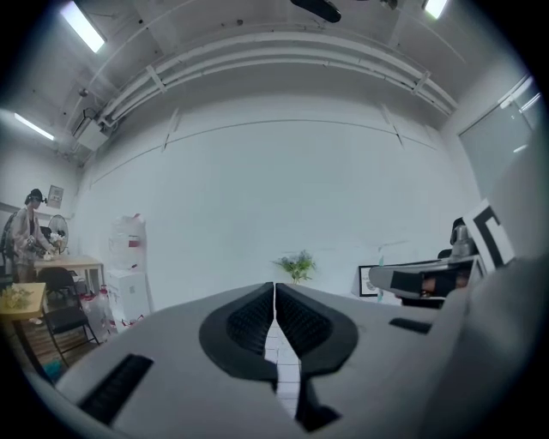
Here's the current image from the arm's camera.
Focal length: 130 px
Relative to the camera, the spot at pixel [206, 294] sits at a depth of 0.813 metres.
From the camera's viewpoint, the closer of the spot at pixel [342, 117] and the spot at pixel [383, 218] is the spot at pixel [383, 218].
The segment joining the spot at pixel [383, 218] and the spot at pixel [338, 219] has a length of 0.392 metres.
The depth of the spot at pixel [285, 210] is 0.876 metres.
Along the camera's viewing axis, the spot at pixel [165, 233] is 0.911 metres out.
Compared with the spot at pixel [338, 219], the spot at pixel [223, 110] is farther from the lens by 0.261 metres.
